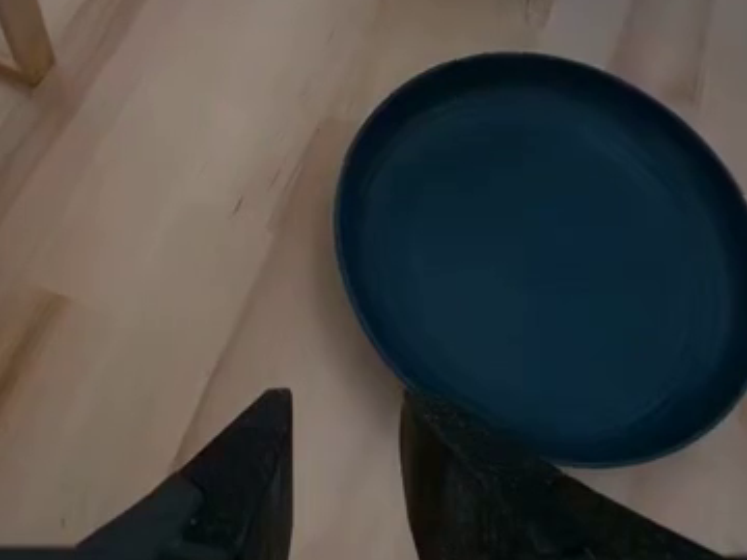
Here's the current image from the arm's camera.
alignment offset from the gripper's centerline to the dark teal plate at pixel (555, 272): 11.0 cm right and 3.5 cm down.
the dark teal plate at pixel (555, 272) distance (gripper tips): 23.3 cm.
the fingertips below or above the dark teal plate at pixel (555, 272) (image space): Below.
